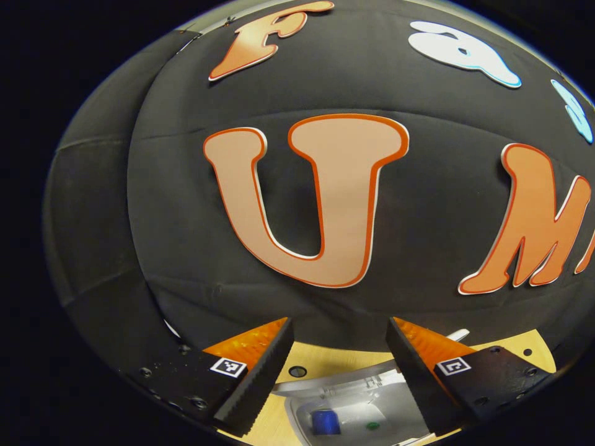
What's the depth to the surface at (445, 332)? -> 13.3in
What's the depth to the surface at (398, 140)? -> 6.8in
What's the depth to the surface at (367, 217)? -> 9.8in
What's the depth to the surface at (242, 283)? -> 19.0in
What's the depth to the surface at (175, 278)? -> 19.2in
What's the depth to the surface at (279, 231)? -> 14.7in
